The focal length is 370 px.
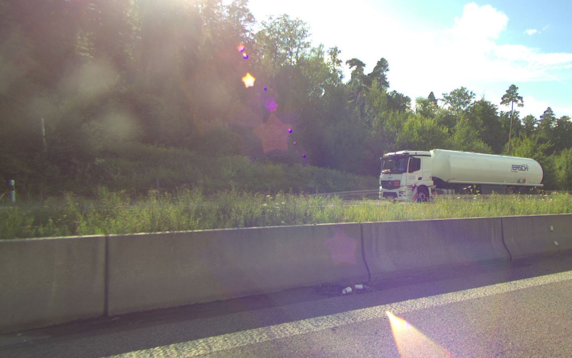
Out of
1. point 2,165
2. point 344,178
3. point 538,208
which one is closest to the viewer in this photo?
point 538,208

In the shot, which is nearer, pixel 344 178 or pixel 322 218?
pixel 322 218

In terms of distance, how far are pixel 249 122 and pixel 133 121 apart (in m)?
12.8

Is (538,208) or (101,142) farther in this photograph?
(101,142)

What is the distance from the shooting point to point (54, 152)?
23.2m

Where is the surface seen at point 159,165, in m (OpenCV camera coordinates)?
(-9.13, -0.97, 28.20)

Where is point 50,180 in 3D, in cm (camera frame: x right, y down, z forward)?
(-1355, 7, 2299)

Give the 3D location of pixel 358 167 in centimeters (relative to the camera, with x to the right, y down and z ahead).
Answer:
(877, -127, 4425)

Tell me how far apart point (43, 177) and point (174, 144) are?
1347cm

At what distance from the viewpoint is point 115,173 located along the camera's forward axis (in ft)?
80.0

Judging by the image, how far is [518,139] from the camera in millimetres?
44288

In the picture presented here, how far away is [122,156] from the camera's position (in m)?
27.3

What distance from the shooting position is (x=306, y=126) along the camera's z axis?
1920 inches

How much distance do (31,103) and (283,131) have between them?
957 inches

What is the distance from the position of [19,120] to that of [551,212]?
2714 cm

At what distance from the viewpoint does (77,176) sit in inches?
947

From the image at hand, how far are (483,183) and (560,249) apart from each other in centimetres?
1776

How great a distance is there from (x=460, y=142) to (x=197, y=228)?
39.6m

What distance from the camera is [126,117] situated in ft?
115

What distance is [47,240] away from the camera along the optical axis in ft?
13.6

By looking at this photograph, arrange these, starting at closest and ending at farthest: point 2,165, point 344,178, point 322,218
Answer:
point 322,218
point 2,165
point 344,178

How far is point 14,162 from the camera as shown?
21.8 metres

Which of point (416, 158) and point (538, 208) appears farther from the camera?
point (416, 158)
